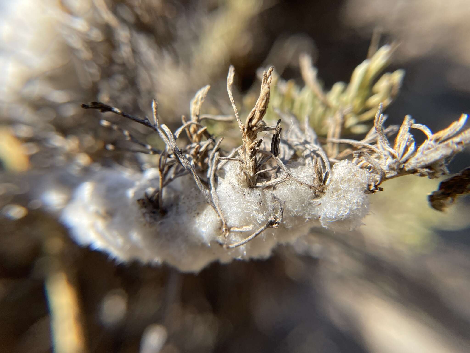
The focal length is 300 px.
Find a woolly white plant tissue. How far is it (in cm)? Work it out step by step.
Location: (200, 222)
Endpoints: (64, 222), (367, 203)
Apparent size = √((367 − 64)² + (222 − 203)²) = 304 px
True size ≈ 4.0 cm
Depth = focal length × true size / apparent size = 300 × 4.0 / 304 = 3.9 cm
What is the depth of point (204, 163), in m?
0.040
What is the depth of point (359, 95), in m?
0.055
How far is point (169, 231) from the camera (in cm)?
4.0
